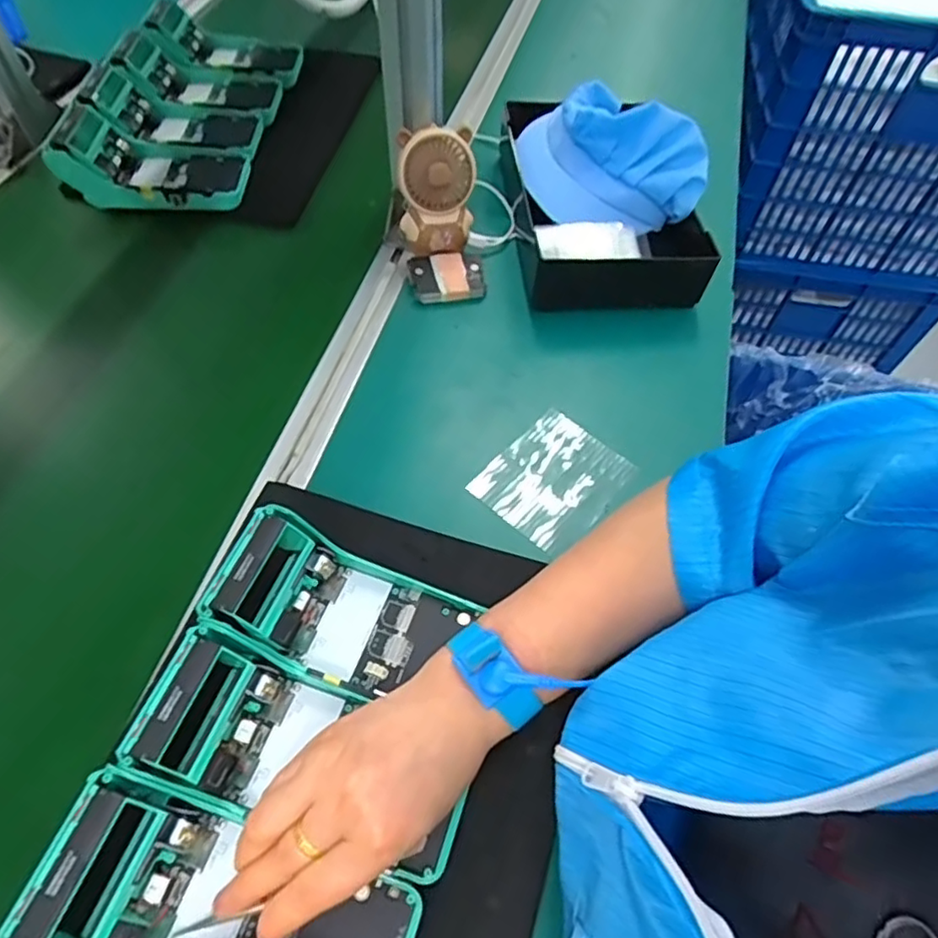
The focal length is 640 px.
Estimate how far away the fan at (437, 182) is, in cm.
57.4
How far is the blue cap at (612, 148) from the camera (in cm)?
61.5
